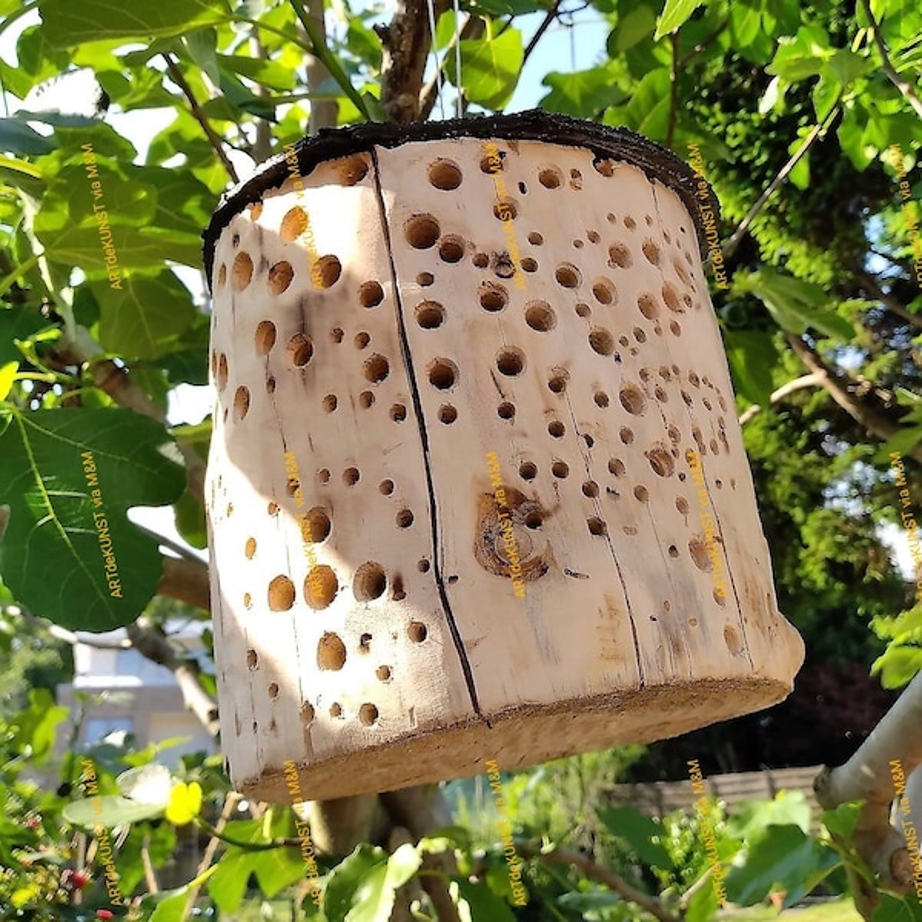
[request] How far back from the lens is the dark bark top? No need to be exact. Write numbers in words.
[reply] Six hundred seven millimetres
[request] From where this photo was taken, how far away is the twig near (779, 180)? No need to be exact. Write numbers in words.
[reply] Eight hundred fifty-three millimetres
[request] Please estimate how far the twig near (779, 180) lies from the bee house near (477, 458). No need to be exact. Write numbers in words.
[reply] Three hundred sixty-eight millimetres
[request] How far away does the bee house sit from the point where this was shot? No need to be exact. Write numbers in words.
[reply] Five hundred fifty-nine millimetres
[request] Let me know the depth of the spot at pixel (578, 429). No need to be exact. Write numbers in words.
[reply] Five hundred sixty-nine millimetres
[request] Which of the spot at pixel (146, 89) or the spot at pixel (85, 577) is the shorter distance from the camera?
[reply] The spot at pixel (85, 577)
